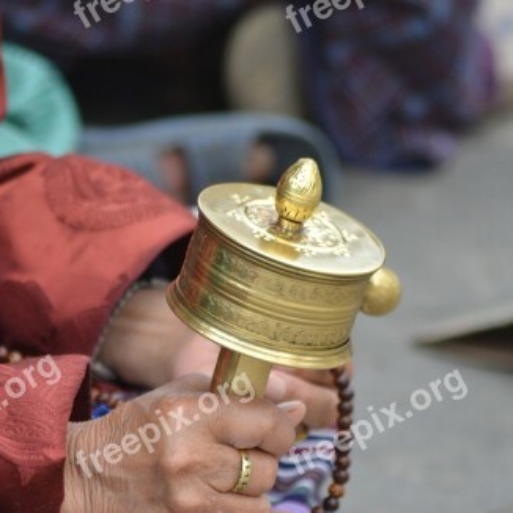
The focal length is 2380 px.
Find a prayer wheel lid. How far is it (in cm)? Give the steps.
Pixel: (293, 225)
Edge pixels: (202, 192), (383, 257)
Size in pixels = √((383 - 202)² + (257 - 192)²) = 192 px
Actual size ≈ 7.3 cm
Distance = focal length · actual size / size in pixels = 2380 · 7.3 / 192 = 90.5 cm
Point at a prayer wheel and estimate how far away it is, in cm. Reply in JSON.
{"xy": [257, 324], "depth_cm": 89.8}
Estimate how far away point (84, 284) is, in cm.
113.9
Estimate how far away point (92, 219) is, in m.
1.157
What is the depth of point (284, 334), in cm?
90.0
